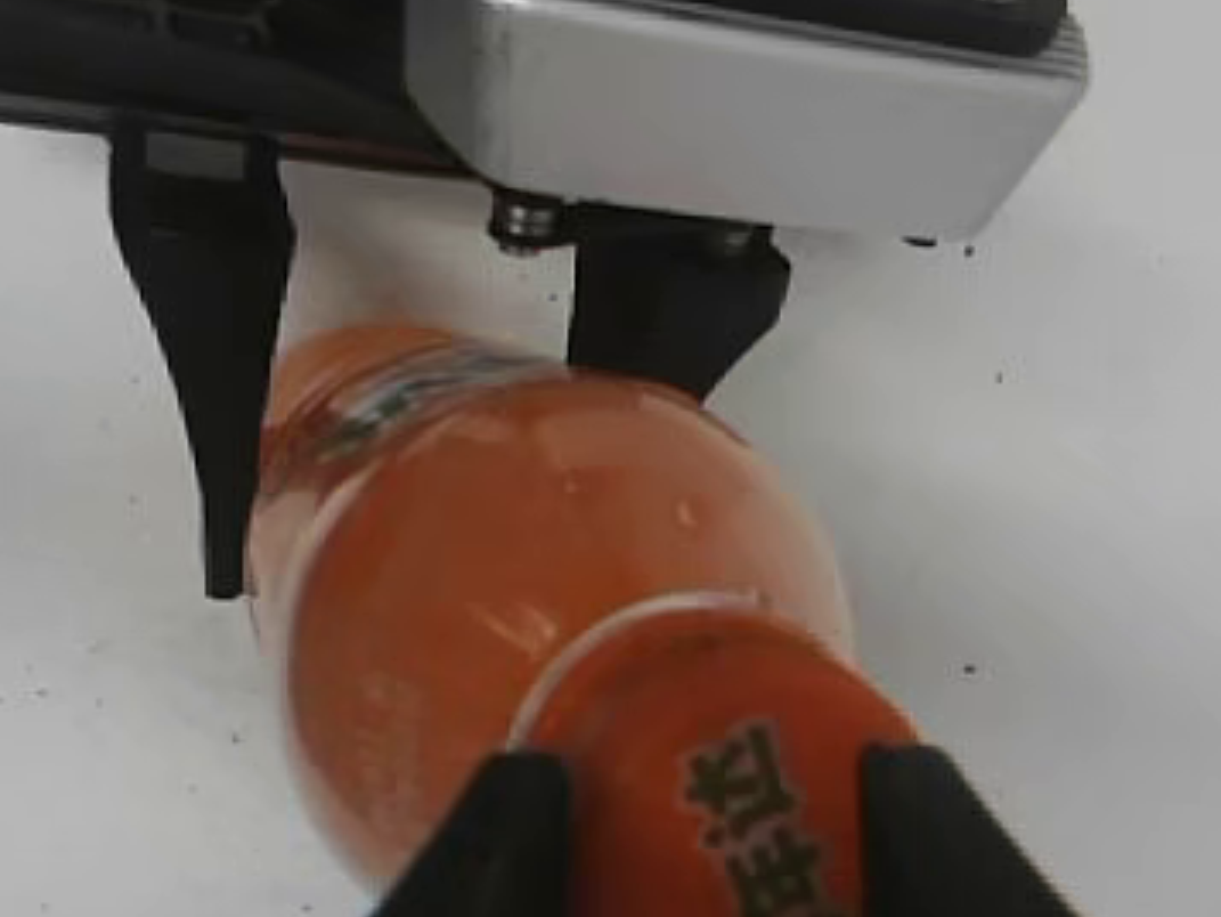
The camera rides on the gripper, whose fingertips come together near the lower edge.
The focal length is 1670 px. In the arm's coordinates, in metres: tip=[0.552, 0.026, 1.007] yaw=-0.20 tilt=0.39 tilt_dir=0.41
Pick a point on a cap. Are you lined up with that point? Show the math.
Cap: at (726, 877)
Where the gripper would land: (715, 892)
Offset right in the picture ≈ -0.001 m
Offset up in the picture ≈ 0.003 m
Picture right, in the arm's axes = (cos(yaw), sin(yaw)) = (cos(-0.20), sin(-0.20)) = (0.980, -0.199)
Picture up, in the arm's axes = (-sin(yaw), cos(yaw)) = (0.199, 0.980)
Move = offset right × picture right + offset up × picture up = -0.001 × (0.980, -0.199) + 0.003 × (0.199, 0.980) = (0.000, 0.003) m
New position = tip + move = (0.552, 0.026) + (0.000, 0.003) = (0.552, 0.029) m
Distance to move = √(0.000² + 0.003²) = 0.003 m
Lined up (within 0.02 m)? 0.003 < 0.02, so yes
